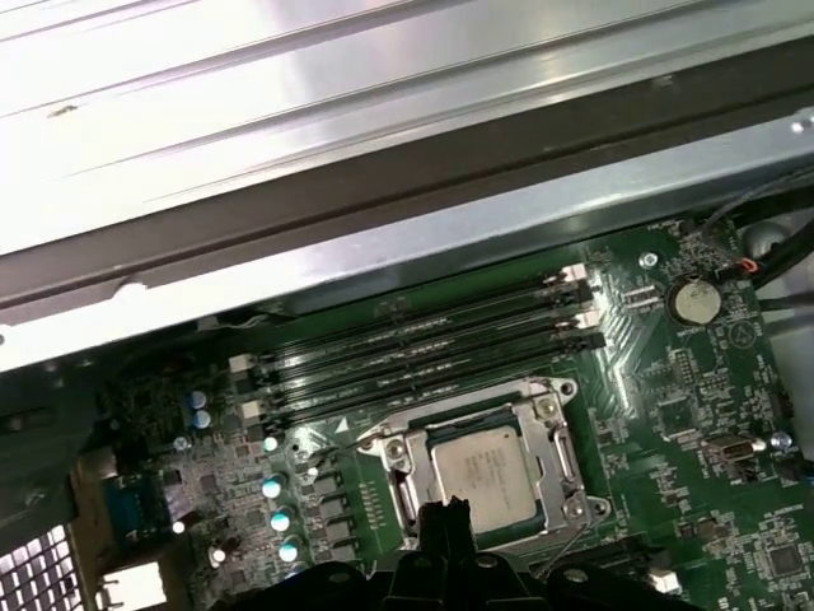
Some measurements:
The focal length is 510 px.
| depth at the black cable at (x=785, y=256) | 9.3 inches |
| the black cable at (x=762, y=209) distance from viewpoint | 9.7 inches |
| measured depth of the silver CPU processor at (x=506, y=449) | 8.7 inches |
